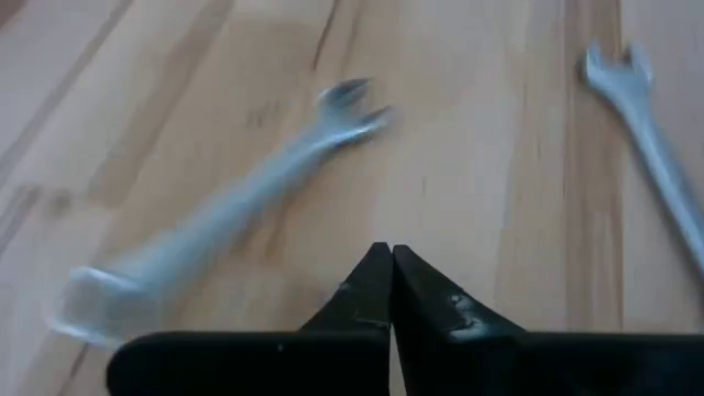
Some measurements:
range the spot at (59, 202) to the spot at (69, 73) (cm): 6
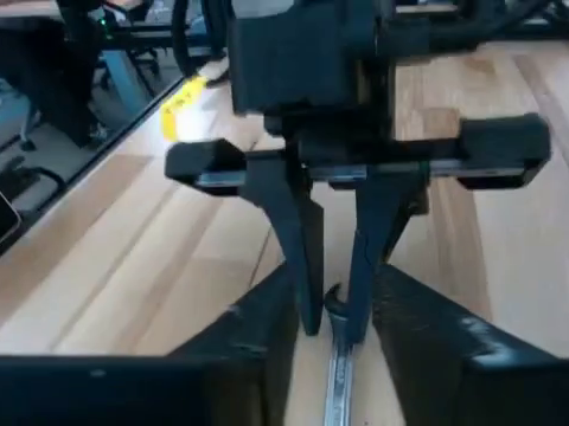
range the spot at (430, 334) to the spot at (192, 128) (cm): 36
